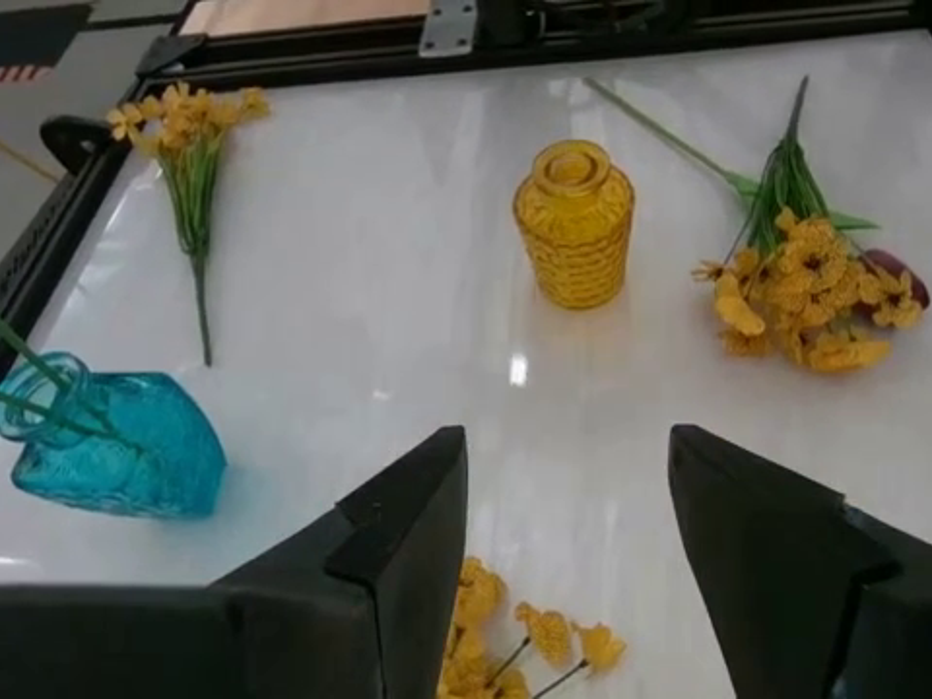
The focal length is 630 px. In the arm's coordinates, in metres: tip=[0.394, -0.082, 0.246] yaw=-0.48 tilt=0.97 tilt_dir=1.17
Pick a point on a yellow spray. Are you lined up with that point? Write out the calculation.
Yellow spray: pixel (548, 635)
Spot straight below the gripper: (586, 679)
Gap right in the picture: about -0.017 m
Gap up in the picture: about 0.017 m
Picture right, in the arm's axes = (cos(yaw), sin(yaw)) = (cos(-0.48), sin(-0.48)) = (0.887, -0.462)
Picture up, in the arm's axes = (-sin(yaw), cos(yaw)) = (0.462, 0.887)
Move = gap right * picture right + gap up * picture up = -0.017 * (0.887, -0.462) + 0.017 * (0.462, 0.887) = (-0.007, 0.023) m
Target = tip + move = (0.394, -0.082) + (-0.007, 0.023) = (0.387, -0.059) m
Length of the move = sqrt((-0.007)^2 + 0.023^2) = 0.024 m
Lined up (within 0.02 m)? 0.024 >= 0.02, so no
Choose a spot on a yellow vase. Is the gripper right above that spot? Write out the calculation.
Yellow vase: pixel (575, 222)
Spot straight below the gripper: (586, 679)
Gap right in the picture: about 0.009 m
Gap up in the picture: about 0.220 m
Picture right, in the arm's axes = (cos(yaw), sin(yaw)) = (cos(-0.48), sin(-0.48)) = (0.887, -0.462)
Picture up, in the arm's axes = (-sin(yaw), cos(yaw)) = (0.462, 0.887)
Move = gap right * picture right + gap up * picture up = 0.009 * (0.887, -0.462) + 0.220 * (0.462, 0.887) = (0.110, 0.191) m
Target = tip + move = (0.394, -0.082) + (0.110, 0.191) = (0.504, 0.109) m
Length of the move = sqrt(0.110^2 + 0.191^2) = 0.220 m
Lined up (within 0.02 m)? 0.220 >= 0.02, so no
